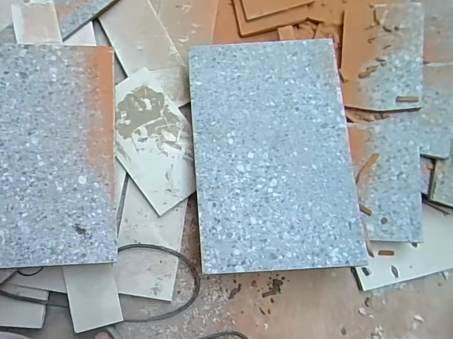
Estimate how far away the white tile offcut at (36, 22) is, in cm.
63.8
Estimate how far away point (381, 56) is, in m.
0.598
